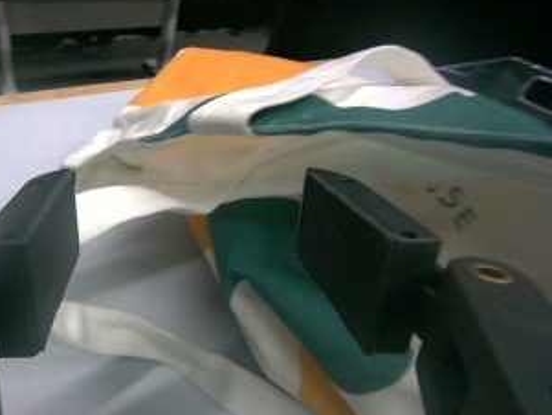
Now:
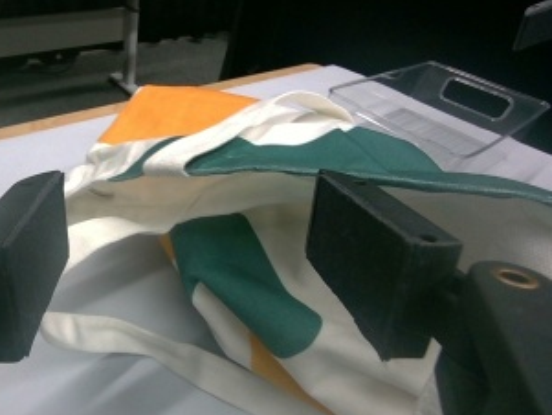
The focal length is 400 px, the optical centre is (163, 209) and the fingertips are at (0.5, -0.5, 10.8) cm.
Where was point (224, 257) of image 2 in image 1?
[277, 253]
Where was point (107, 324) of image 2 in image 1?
[120, 320]
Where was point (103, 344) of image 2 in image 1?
[114, 344]
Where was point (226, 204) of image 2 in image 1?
[290, 183]
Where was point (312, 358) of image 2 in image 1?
[394, 401]
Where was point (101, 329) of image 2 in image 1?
[113, 326]
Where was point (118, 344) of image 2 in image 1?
[132, 346]
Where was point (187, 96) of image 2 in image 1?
[240, 60]
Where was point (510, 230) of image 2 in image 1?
out of view
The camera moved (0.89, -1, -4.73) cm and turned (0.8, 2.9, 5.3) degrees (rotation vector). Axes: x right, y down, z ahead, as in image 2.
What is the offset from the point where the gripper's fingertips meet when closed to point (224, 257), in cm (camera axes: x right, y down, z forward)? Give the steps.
In image 1: (277, 253)
Lens distortion: small
Without the rotation = (277, 253) rotated by (-0.8, -2.9, -5.3) degrees = (259, 248)
Shift in x = 259 − 224 = 35 px
Pixels from centre = 259 − 163 = 96 px
Depth = (focal length × move right − pixels from centre × move ahead) ÷ shift = (400 × 0.89 − 96 × (-4.73)) ÷ 35 = (356 − (-454.08)) ÷ 35 = 810.08 ÷ 35 = 23.1 cm
Right of the camera = (x − centre x) × depth ÷ focal length = (224 − 163) × 23.1 ÷ 400 = 3.5 cm
Down from the camera = (y − centre y) × depth ÷ focal length = (257 − 209) × 23.1 ÷ 400 = 2.8 cm
Offset = (right, down, depth) − fingertips = (3.5, 2.8, 23.1) − (0.5, -0.5, 10.8) = (3.0, 3.3, 12.3) cm
Between the fingers? no
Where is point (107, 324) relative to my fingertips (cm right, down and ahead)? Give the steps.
In image 1: (120, 320)
Lens distortion: small
Without the rotation = (120, 320) rotated by (-0.8, -2.9, -5.3) degrees = (110, 331)
Shift in y = 331 − 324 = 7 px, too small to triangulate
Estimated depth ≈ 25.9 cm
Right of the camera = (x − centre x) × depth ÷ focal length = (107 − 163) × 25.9 ÷ 400 = -3.6 cm
Down from the camera = (y − centre y) × depth ÷ focal length = (324 − 209) × 25.9 ÷ 400 = 7.4 cm
Offset = (right, down, depth) − fingertips = (-3.6, 7.4, 25.9) − (0.5, -0.5, 10.8) = (-4.1, 7.9, 15.1) cm
Between the fingers? no
